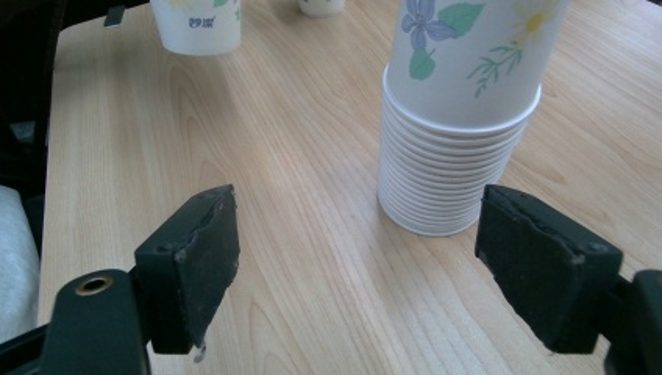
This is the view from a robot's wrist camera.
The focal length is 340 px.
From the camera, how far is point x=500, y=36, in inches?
approx. 5 inches
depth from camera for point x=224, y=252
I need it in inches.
approx. 3 inches
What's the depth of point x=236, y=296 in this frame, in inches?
approx. 8 inches
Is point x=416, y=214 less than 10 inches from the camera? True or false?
true
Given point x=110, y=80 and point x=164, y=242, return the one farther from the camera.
point x=110, y=80
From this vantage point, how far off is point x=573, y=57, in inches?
approx. 12 inches
